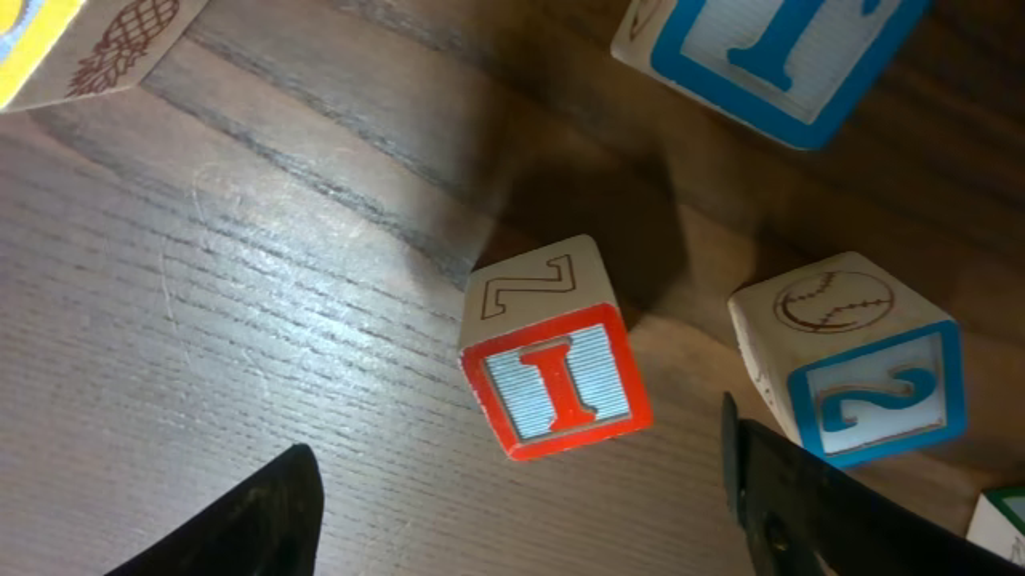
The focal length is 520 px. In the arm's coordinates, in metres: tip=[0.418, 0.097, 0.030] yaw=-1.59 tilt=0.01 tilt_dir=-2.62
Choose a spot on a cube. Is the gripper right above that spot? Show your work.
Cube: at (546, 359)
Where the gripper would land: (506, 444)
Gap right in the picture ≈ 0.008 m
Gap up in the picture ≈ 0.021 m
Picture right, in the arm's axes = (cos(yaw), sin(yaw)) = (cos(-1.59), sin(-1.59)) = (-0.019, -1.000)
Picture up, in the arm's axes = (-sin(yaw), cos(yaw)) = (1.000, -0.019)
Move = gap right · picture right + gap up · picture up = 0.008 · (-0.019, -1.000) + 0.021 · (1.000, -0.019) = (0.021, -0.008) m
Target = tip + move = (0.418, 0.097) + (0.021, -0.008) = (0.439, 0.089) m
Distance to move = √(0.021² + (-0.008)²) = 0.022 m
Lined up (within 0.02 m)? 0.022 ≥ 0.02, so no
